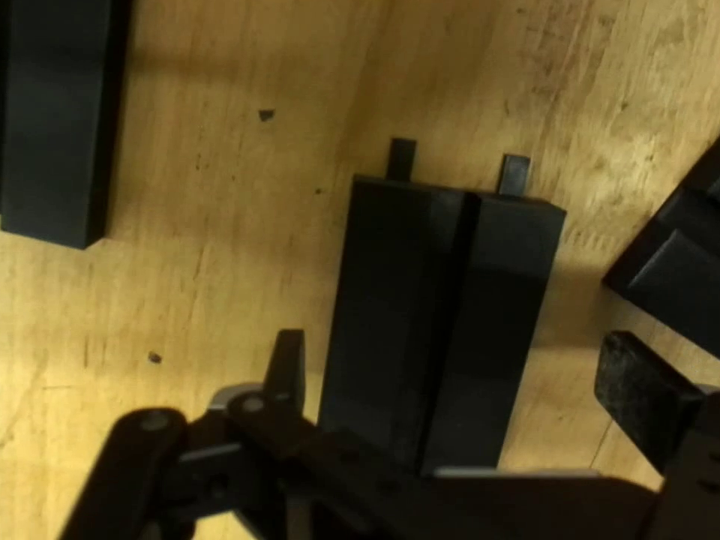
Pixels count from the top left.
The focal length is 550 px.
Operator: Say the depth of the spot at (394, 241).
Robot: 174 mm
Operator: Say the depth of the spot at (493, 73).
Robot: 167 mm
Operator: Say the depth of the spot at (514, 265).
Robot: 174 mm
